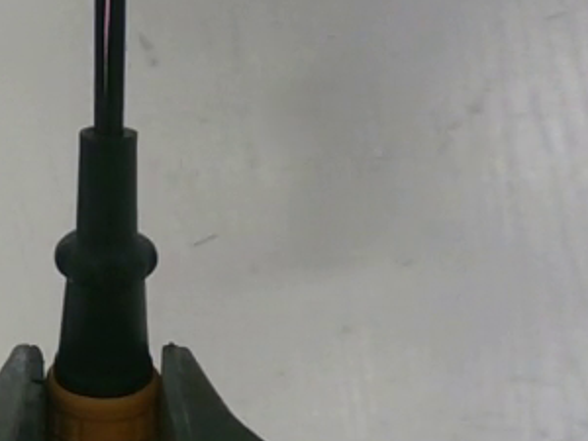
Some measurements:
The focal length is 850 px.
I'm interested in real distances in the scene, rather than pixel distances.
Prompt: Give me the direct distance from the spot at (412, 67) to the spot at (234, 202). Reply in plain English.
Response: They're about 72 millimeters apart.

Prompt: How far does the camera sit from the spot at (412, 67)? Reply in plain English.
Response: The depth is 277 millimeters.

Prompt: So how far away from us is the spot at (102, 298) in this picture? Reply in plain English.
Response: 125 millimeters.

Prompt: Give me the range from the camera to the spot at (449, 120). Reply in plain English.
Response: Estimated at 279 millimeters.

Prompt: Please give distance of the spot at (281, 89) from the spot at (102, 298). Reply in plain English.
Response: roughly 168 millimeters

